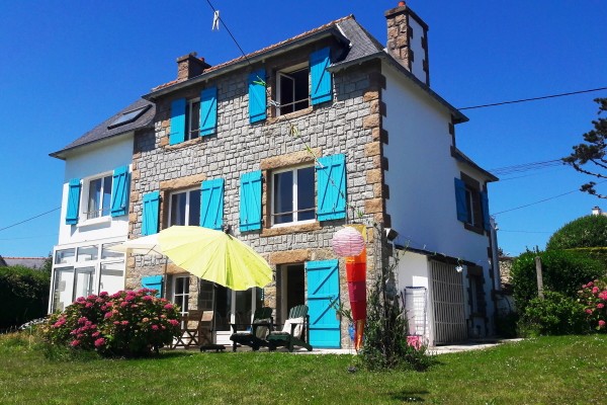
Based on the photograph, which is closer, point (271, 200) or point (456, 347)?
point (456, 347)

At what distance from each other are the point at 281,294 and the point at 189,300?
232cm

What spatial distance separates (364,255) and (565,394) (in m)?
5.29

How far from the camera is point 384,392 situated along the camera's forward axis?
222 inches

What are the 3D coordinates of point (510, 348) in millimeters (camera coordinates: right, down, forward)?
(3122, 2206, 8656)

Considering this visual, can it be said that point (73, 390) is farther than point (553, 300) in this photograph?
No

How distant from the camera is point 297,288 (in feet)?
44.2

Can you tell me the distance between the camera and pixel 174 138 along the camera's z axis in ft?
46.4

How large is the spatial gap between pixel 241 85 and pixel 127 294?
229 inches

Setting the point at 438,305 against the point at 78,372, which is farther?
the point at 438,305

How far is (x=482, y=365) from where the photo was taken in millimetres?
7168

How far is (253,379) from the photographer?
270 inches

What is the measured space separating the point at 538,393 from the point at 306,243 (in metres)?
6.47

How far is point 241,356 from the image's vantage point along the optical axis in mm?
8664

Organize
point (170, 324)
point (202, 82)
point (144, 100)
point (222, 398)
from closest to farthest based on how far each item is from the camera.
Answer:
point (222, 398)
point (170, 324)
point (202, 82)
point (144, 100)

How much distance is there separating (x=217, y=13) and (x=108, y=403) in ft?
18.7

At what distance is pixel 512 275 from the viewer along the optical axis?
42.1 ft

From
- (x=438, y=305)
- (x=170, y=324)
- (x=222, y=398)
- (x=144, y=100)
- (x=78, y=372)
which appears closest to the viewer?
(x=222, y=398)

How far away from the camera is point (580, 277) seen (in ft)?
40.4

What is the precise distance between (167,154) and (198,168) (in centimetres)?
121

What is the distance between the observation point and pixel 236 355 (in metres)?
8.80

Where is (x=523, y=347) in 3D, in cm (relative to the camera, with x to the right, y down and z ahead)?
(334, 220, 870)

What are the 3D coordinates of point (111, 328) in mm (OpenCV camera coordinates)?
(-3102, 2038, 9281)
